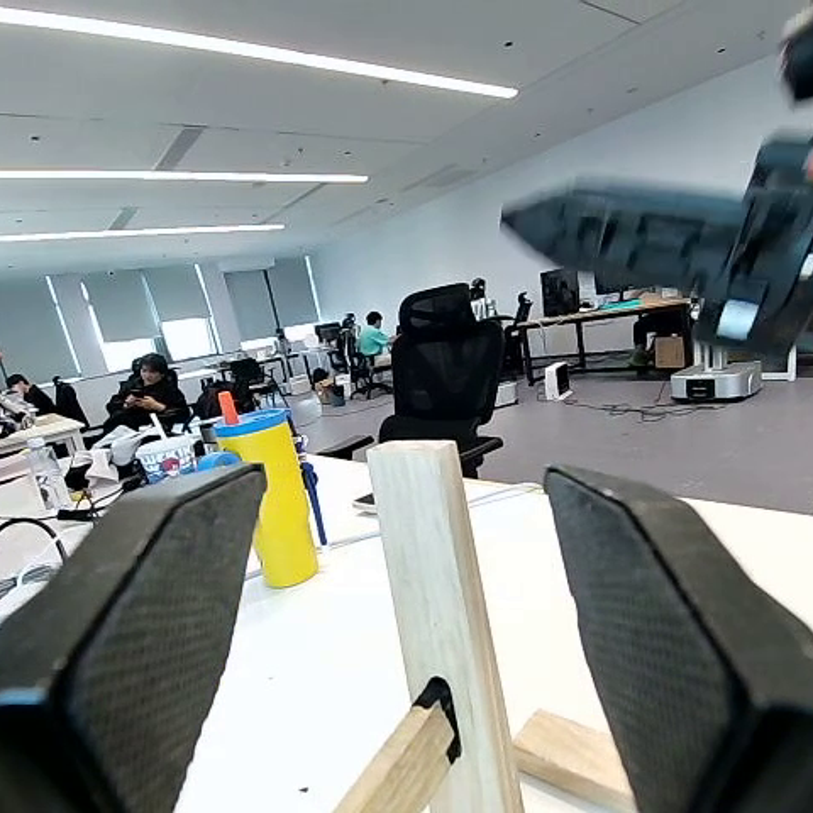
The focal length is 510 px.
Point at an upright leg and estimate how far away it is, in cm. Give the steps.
Pixel: (442, 644)
Edges: (400, 638), (488, 621)
Size in the image = sqrt((488 - 400)^2 + (638 - 621)^2) = 90 px
True size: about 3.7 cm
Distance = focal length * true size / size in the image = 510 * 3.7 / 90 = 21.0 cm
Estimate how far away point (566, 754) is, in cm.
31.5
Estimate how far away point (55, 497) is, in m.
1.162
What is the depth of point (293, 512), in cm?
60.6
